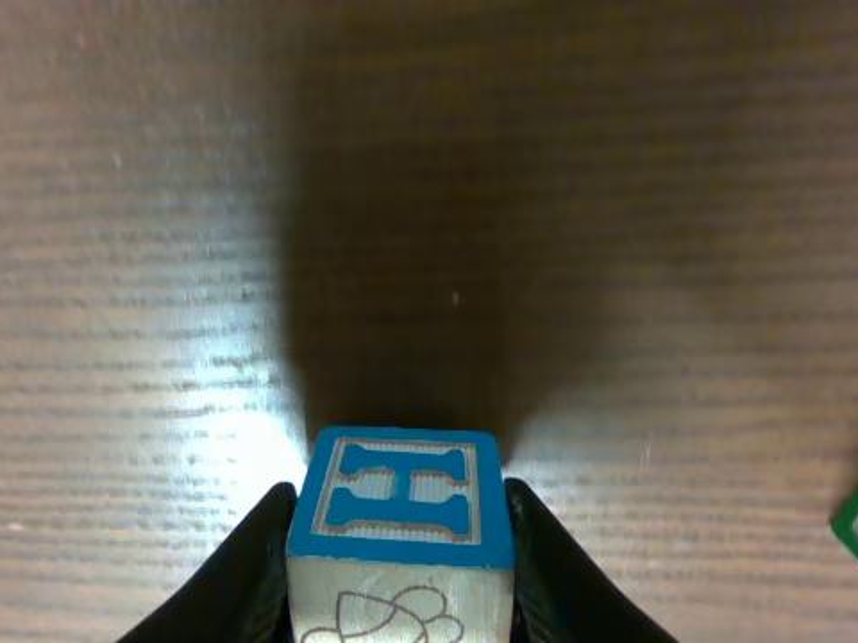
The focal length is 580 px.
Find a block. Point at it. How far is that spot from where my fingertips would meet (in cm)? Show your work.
Where the fingertips would meet: at (388, 532), depth ≈ 9.5 cm
Block: at (401, 543), depth ≈ 7.5 cm
Forward = object depth − fingertip depth = 7.5 − 9.5 = -2.0 cm
Right of the fingertips ≈ 0.2 cm
Down from the fingertips ≈ -0.6 cm
Distance = √(forward² + right² + down²) = √((-2.0)² + 0.2² + (-0.6)²) = 2.1 cm
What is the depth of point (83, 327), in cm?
10.0
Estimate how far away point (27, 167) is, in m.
0.09
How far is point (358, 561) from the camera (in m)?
0.07
